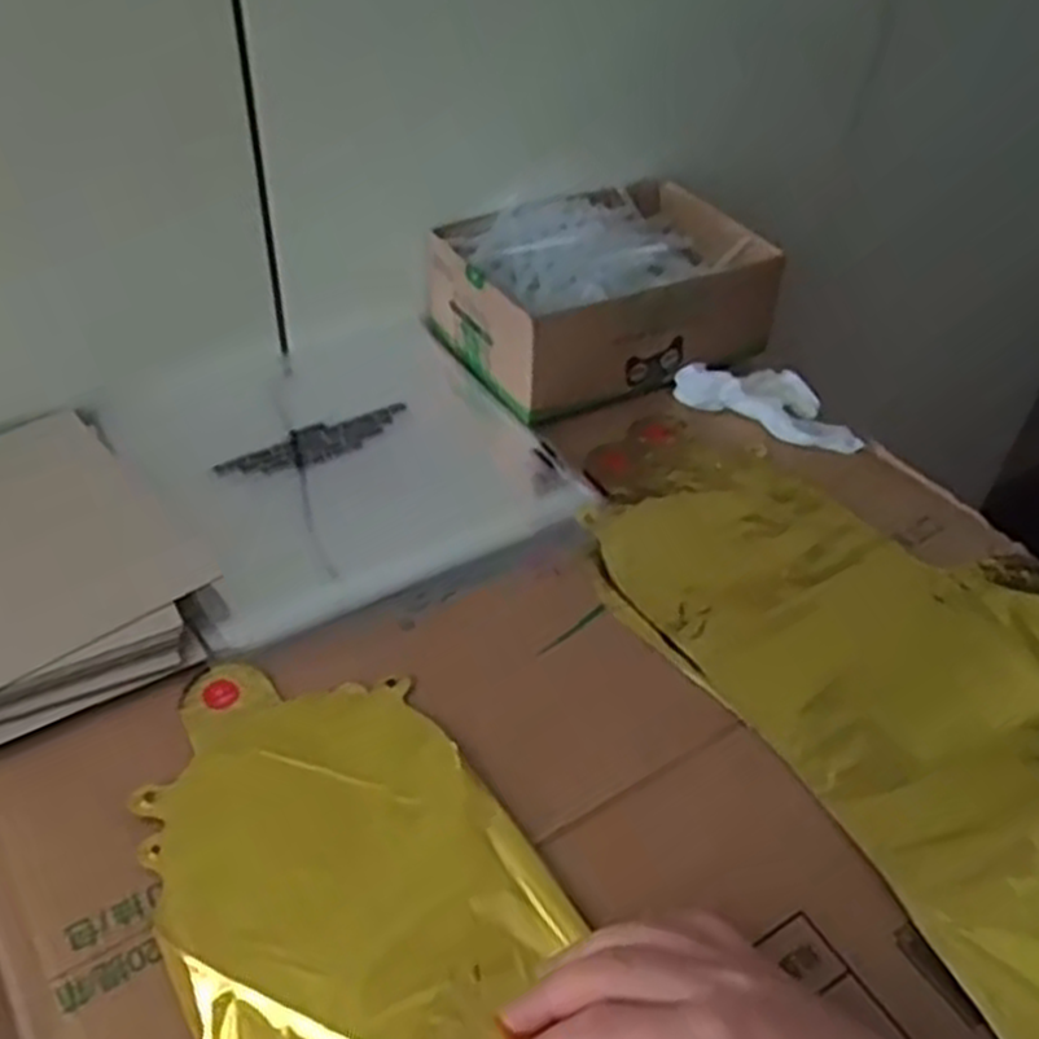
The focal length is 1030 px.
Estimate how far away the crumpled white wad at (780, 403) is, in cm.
60.8
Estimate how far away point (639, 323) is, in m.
0.608
